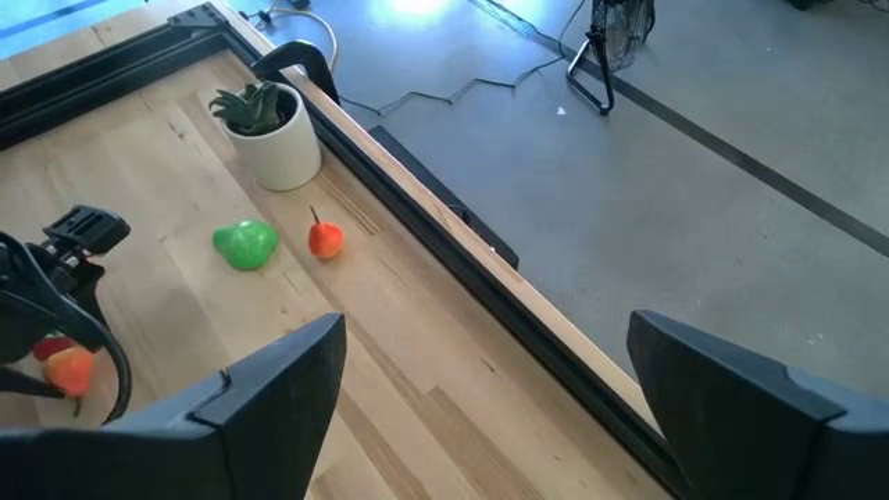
**With the gripper camera fixed, should the small potted plant be shifted right or left to centre it horizontally?**
right

**Is the small white plant pot at x=279, y=154 down or up from the green fruit at x=245, y=242 as it appears in the image?**
up

**Is a 30 inches forward movement of the gripper going to undershoot the small white plant pot at x=279, y=154 with the fingertips?**
no

**is the green fruit at x=245, y=242 right of your jaws?**
no

